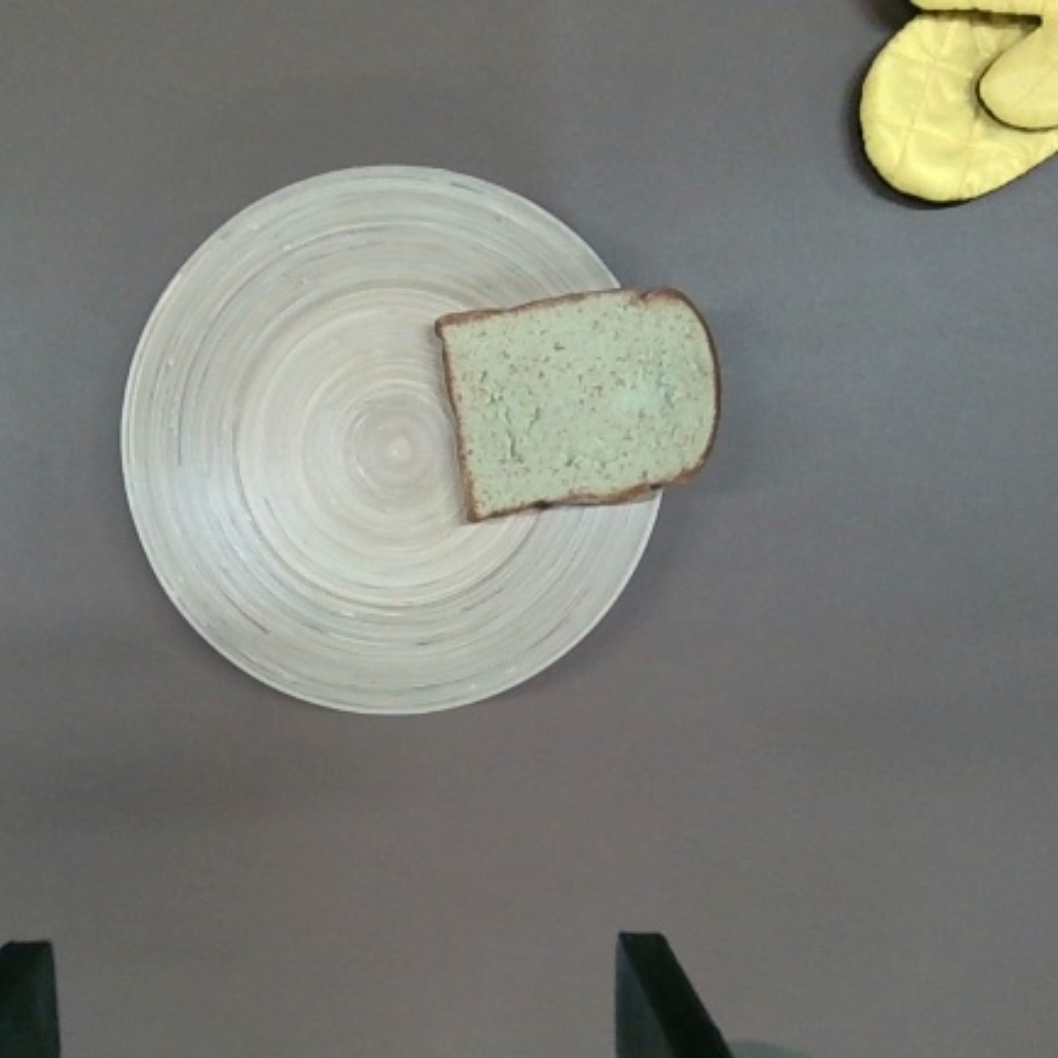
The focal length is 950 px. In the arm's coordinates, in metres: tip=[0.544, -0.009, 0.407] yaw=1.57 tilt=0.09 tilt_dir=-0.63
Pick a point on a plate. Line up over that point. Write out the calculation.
Plate: pixel (309, 538)
Where the gripper would land: (421, 591)
Gap right in the picture ≈ -0.065 m
Gap up in the picture ≈ 0.033 m
Picture right, in the arm's axes = (cos(yaw), sin(yaw)) = (cos(1.57), sin(1.57)) = (0.001, 1.000)
Picture up, in the arm's axes = (-sin(yaw), cos(yaw)) = (-1.000, 0.001)
Move = gap right × picture right + gap up × picture up = -0.065 × (0.001, 1.000) + 0.033 × (-1.000, 0.001) = (-0.033, -0.065) m
New position = tip + move = (0.544, -0.009) + (-0.033, -0.065) = (0.511, -0.074) m
Distance to move = √((-0.033)² + (-0.065)²) = 0.073 m
Already lined up (within 0.02 m)? 0.073 ≥ 0.02, so no
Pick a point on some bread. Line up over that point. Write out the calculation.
Bread: pixel (580, 392)
Where the gripper would land: (421, 591)
Gap right in the picture ≈ 0.088 m
Gap up in the picture ≈ 0.112 m
Picture right, in the arm's axes = (cos(yaw), sin(yaw)) = (cos(1.57), sin(1.57)) = (0.001, 1.000)
Picture up, in the arm's axes = (-sin(yaw), cos(yaw)) = (-1.000, 0.001)
Move = gap right × picture right + gap up × picture up = 0.088 × (0.001, 1.000) + 0.112 × (-1.000, 0.001) = (-0.112, 0.088) m
New position = tip + move = (0.544, -0.009) + (-0.112, 0.088) = (0.432, 0.079) m
Distance to move = √((-0.112)² + 0.088²) = 0.142 m
Already lined up (within 0.02 m)? 0.142 ≥ 0.02, so no
